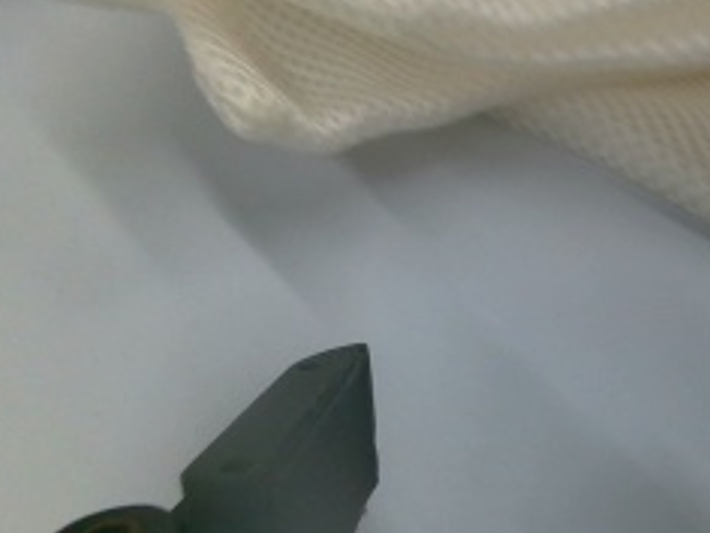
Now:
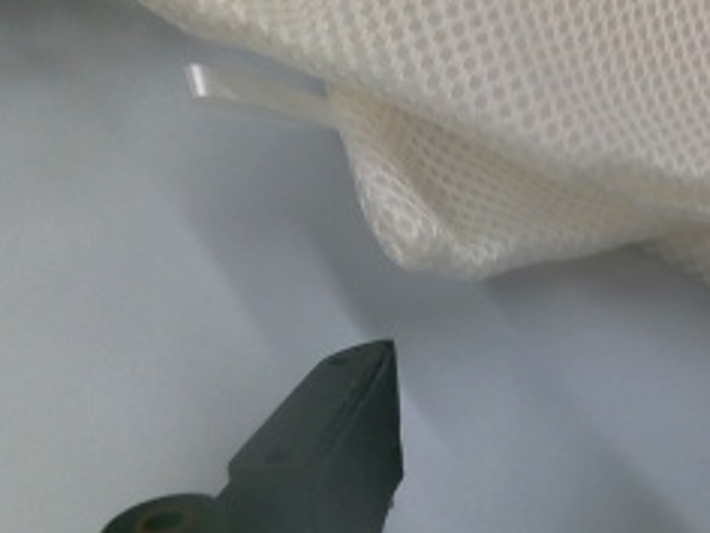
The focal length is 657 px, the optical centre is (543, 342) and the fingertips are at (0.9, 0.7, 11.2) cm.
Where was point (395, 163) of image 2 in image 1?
[228, 38]
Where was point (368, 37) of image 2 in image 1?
out of view
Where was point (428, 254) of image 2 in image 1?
[266, 121]
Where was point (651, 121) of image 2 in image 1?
out of view
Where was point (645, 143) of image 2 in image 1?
out of view
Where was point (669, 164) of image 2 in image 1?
[496, 11]
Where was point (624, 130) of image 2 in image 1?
out of view
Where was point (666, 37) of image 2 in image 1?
out of view
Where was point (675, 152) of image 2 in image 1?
out of view
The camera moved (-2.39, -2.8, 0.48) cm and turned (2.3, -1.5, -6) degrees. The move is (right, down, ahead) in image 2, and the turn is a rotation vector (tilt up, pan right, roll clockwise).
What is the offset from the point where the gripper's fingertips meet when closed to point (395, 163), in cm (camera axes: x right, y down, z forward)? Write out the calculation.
In image 1: (228, 38)
Lens distortion: small
Corrected for the turn = (228, 38) rotated by (-2.3, 1.5, 6) degrees = (285, 43)
Parallax in y = 43 − 163 = -120 px
Pixels from centre = 43 − 342 = -299 px
Depth = (focal length × move down − pixels from centre × move ahead) / parallax = (657 × (-2.8) − (-299) × 0.48) / (-120) = (-1839.6 − (-143.52)) / (-120) = -1696.08 / (-120) = 14.1 cm
Right of the camera = (x − centre x) × depth / focal length = (395 − 543) × 14.1 / 657 = -3.2 cm
Down from the camera = (y − centre y) × depth / focal length = (163 − 342) × 14.1 / 657 = -3.8 cm
From the fingertips = (right, down, depth) − fingertips = (-3.2, -3.8, 14.1) − (0.9, 0.7, 11.2) = (-4.1, -4.5, 2.9) cm
Would the fingertips close on that exact spot? no
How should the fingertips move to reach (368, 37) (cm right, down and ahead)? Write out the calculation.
In image 1: out of view, so can't triangulate
Depth ≈ 12.3 cm
Right of the camera = (x − centre x) × depth / focal length = (368 − 543) × 12.3 / 657 = -3.3 cm
Down from the camera = (y − centre y) × depth / focal length = (37 − 342) × 12.3 / 657 = -5.7 cm
From the fingertips = (right, down, depth) − fingertips = (-3.3, -5.7, 12.3) − (0.9, 0.7, 11.2) = (-4.2, -6.4, 1.1) cm
Would the fingertips close on that exact spot? no
